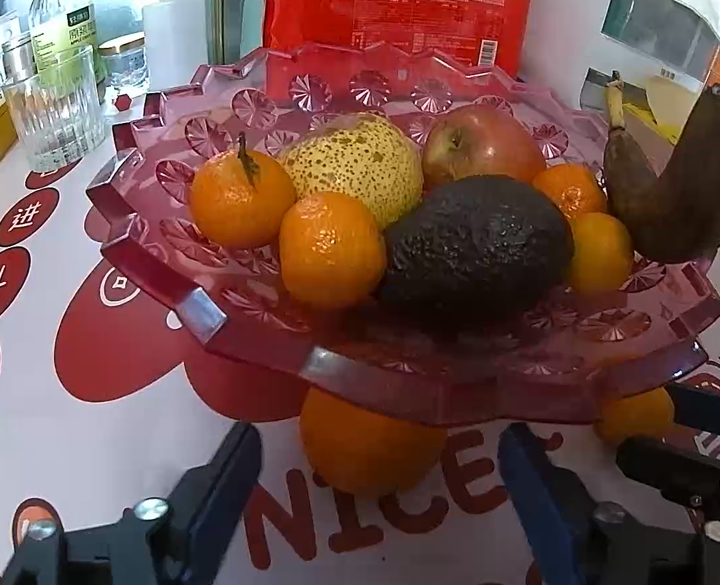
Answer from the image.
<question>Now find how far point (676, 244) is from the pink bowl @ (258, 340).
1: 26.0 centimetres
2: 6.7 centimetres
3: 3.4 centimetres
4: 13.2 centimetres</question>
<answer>4</answer>
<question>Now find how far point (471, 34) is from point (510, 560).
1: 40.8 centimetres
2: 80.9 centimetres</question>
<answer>1</answer>
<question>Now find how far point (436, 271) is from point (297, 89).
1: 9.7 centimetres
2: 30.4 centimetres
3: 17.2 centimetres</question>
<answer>3</answer>
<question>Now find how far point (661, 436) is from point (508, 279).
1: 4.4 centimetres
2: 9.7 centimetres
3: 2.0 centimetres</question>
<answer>2</answer>
